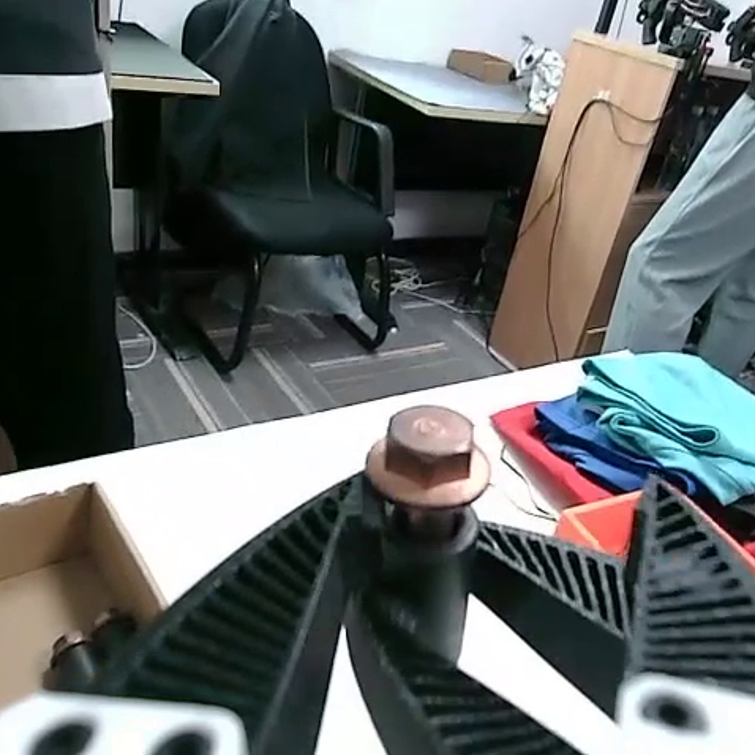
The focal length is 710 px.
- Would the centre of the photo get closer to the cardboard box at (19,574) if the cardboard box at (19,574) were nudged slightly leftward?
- No.
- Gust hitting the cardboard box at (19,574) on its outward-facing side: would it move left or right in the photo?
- Right.
